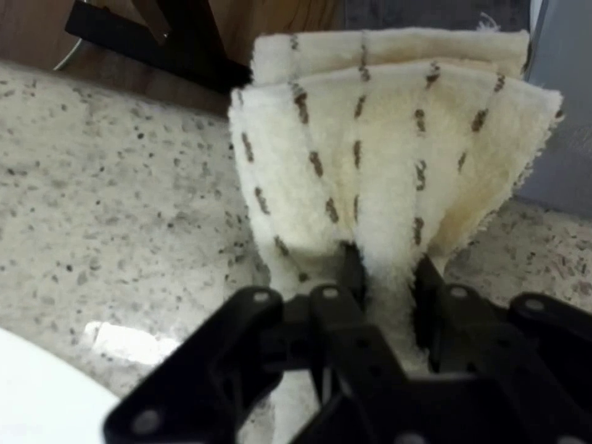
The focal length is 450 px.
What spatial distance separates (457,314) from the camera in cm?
11.4

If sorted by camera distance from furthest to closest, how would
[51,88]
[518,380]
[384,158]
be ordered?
[51,88] → [384,158] → [518,380]

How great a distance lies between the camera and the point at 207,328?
0.11 metres

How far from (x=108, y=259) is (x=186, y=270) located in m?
0.03

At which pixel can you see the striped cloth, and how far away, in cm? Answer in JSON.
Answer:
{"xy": [391, 136], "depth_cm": 14.1}

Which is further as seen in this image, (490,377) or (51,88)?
(51,88)

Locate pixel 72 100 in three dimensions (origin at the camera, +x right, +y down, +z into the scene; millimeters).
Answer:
(-87, -47, 176)

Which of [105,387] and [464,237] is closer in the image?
[464,237]

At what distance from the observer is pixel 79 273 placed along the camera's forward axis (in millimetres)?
177

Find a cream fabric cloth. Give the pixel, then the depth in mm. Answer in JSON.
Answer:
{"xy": [388, 160], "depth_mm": 142}

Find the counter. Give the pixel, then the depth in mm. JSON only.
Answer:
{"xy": [53, 203], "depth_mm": 176}

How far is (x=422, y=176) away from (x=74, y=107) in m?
0.13

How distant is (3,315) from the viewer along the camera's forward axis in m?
0.17

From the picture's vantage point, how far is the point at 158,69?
102.8 cm

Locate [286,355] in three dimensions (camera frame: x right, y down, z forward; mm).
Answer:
(-3, 36, 120)

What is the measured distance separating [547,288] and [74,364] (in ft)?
0.64

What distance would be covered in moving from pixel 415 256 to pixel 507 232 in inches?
2.63

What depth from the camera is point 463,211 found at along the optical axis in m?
0.15

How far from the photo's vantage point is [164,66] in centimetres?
99.2

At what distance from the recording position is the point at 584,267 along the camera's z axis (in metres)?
0.19
